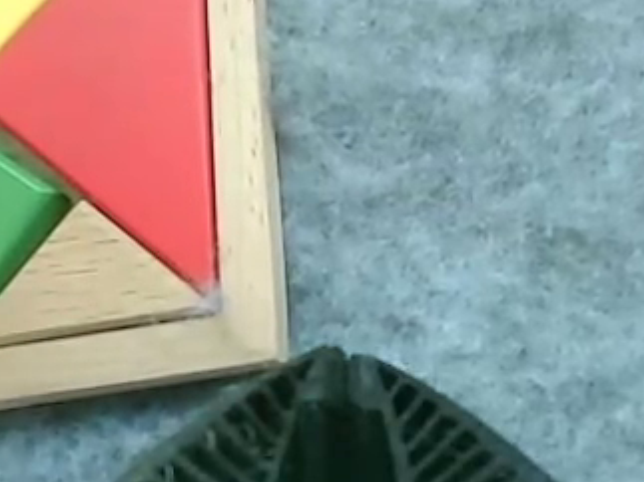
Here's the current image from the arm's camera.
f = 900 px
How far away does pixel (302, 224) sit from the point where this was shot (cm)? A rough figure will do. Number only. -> 16
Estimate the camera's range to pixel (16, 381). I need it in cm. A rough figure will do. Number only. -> 16
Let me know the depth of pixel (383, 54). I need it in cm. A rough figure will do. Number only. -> 16
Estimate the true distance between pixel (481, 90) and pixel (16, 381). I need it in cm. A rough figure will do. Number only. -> 9
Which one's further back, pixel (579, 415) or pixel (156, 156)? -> pixel (156, 156)
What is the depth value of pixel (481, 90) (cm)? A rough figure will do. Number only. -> 16
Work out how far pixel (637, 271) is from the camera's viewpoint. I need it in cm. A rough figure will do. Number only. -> 14
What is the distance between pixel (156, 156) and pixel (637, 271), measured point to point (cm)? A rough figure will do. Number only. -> 8
